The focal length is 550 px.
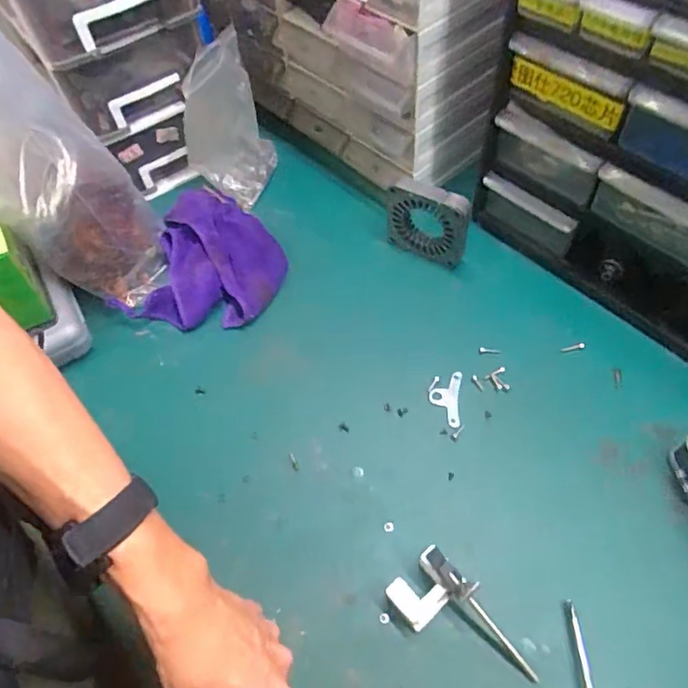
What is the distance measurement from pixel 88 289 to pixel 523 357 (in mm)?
473

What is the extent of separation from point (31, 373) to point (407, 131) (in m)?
0.47

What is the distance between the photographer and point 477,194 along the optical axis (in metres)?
0.64

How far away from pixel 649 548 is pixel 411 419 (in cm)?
22.5

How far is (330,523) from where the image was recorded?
48.7 centimetres

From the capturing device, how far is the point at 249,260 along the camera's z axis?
624 millimetres

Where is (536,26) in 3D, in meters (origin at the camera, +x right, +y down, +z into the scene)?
(0.163, -0.269, 0.462)

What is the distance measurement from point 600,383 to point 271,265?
1.217ft

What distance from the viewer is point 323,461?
520 mm

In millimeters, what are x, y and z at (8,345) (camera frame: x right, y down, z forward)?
(-185, 1, 301)

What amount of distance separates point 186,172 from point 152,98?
0.10 metres

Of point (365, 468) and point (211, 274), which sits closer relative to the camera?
point (365, 468)

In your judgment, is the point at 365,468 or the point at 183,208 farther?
the point at 183,208

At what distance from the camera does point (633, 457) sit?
0.50 meters

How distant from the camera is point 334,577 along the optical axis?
458 mm

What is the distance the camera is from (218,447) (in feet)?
1.74

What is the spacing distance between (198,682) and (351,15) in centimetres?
60.9

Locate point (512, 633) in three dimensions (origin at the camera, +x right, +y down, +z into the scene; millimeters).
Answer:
(132, 228, 429)

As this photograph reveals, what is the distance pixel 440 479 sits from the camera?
1.639 ft

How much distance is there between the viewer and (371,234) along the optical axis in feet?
2.22

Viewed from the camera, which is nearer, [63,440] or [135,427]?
[63,440]

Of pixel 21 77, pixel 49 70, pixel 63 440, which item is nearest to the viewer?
pixel 63 440

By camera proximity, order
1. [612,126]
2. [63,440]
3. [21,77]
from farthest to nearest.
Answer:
1. [21,77]
2. [612,126]
3. [63,440]
